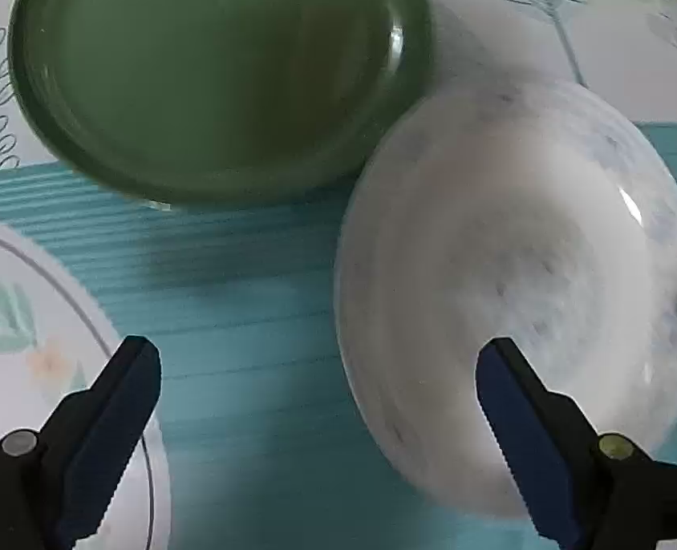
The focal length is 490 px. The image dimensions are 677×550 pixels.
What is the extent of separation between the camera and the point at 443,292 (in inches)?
7.28

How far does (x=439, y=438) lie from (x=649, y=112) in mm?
215

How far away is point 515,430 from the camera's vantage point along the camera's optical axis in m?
0.09

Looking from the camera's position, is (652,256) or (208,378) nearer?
(208,378)

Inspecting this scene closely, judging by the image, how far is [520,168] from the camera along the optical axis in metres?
0.20

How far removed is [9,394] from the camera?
0.15 m

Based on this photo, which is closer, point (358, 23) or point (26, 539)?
point (26, 539)

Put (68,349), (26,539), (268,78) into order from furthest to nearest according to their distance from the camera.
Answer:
(268,78) → (68,349) → (26,539)

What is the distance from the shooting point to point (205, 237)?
0.18 metres

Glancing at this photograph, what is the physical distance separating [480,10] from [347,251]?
0.502 feet

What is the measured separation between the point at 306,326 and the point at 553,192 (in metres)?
0.12

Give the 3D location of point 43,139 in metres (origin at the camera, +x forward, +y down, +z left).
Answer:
(0.148, -0.046, 0.105)

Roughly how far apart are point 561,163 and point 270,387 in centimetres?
15.5

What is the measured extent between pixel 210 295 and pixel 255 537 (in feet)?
0.31

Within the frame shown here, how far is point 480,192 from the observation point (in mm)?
192

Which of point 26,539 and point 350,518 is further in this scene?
point 350,518

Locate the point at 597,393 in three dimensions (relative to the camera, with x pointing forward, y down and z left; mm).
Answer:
(196, 56, -116)

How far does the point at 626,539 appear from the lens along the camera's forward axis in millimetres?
53

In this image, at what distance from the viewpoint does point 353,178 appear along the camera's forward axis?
19.0 cm

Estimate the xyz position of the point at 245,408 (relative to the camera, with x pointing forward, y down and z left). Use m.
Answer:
(0.173, 0.049, 0.033)

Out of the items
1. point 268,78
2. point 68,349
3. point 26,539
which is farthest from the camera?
point 268,78

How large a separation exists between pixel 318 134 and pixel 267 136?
1.9 cm

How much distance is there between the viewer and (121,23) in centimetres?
17.2
